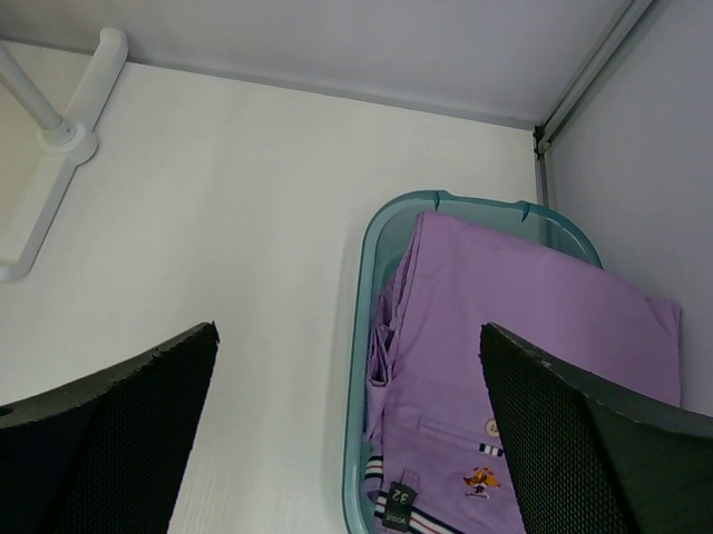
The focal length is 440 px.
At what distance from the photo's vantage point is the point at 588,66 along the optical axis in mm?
554

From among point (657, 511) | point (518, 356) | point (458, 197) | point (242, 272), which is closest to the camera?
point (657, 511)

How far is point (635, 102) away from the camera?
48.4 cm

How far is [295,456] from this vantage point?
16.60 inches

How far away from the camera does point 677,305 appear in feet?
1.264

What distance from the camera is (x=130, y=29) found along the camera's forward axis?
1.928 ft

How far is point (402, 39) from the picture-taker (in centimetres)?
56.1

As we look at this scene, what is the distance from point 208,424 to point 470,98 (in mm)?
552

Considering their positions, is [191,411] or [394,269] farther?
[394,269]

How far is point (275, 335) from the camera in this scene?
46.8 cm

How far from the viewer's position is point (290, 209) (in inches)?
21.01

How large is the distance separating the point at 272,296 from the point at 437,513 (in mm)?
268

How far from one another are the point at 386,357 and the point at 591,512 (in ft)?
1.092

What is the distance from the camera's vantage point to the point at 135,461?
3.77 inches

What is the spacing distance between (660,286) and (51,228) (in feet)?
2.112

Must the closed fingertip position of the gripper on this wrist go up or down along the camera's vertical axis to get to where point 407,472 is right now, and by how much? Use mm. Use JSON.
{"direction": "down", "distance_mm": 151}

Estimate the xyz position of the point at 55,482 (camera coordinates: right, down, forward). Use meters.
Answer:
(-0.049, 0.035, 0.071)

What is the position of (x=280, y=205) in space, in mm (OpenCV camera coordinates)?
(-93, -80, 534)

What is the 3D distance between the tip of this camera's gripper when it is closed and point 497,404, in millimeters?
54

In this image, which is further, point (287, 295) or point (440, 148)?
point (440, 148)

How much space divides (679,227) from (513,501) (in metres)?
0.290

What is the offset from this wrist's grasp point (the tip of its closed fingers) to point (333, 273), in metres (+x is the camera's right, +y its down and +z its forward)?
(-0.023, -0.017, 0.357)

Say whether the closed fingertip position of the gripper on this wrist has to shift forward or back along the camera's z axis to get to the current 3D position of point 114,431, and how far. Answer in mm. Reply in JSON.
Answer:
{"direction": "back", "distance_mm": 62}

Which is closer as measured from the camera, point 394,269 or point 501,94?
point 394,269

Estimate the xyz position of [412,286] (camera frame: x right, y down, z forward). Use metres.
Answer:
(0.056, 0.016, 0.438)

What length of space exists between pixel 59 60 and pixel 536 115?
0.680 m

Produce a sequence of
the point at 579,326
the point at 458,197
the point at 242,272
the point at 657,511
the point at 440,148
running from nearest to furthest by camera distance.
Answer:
the point at 657,511
the point at 579,326
the point at 458,197
the point at 242,272
the point at 440,148
